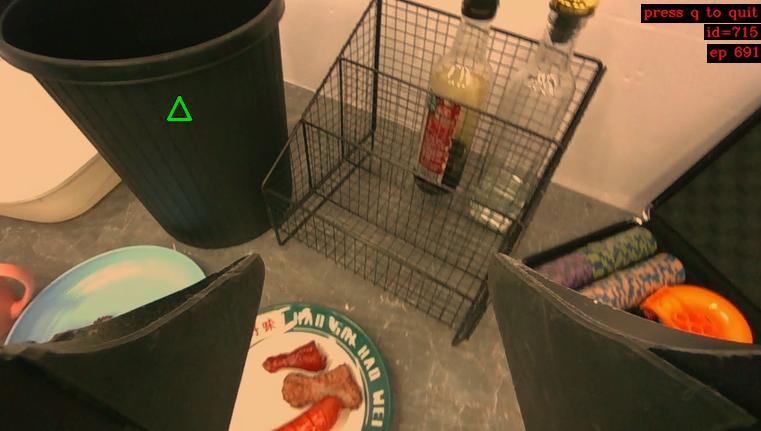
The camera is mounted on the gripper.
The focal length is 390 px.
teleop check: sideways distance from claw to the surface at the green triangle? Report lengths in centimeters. 16.1 cm to the left, approximately.
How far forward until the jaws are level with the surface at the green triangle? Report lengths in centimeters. The surface at the green triangle: 18.6 cm.
